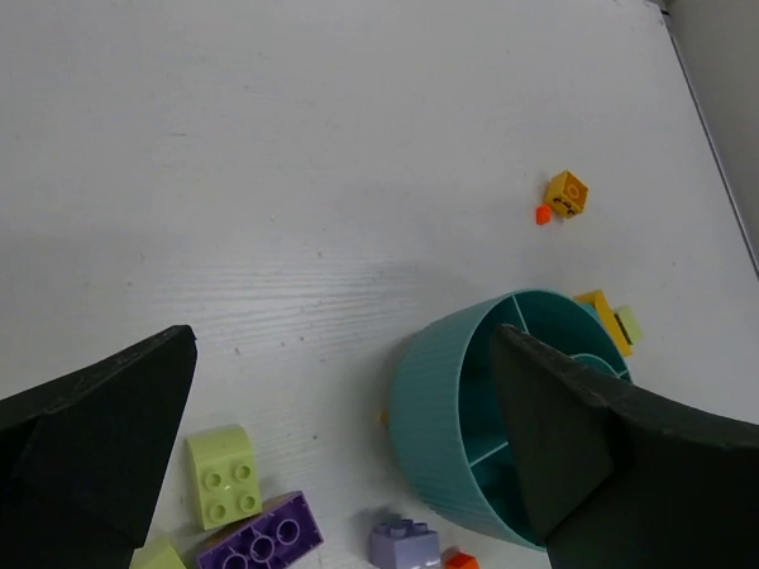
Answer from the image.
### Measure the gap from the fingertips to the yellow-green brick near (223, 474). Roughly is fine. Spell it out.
One hundred fifty-nine millimetres

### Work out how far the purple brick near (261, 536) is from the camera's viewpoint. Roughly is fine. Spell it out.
Two hundred fifty-six millimetres

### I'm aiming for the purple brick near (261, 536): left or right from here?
Left

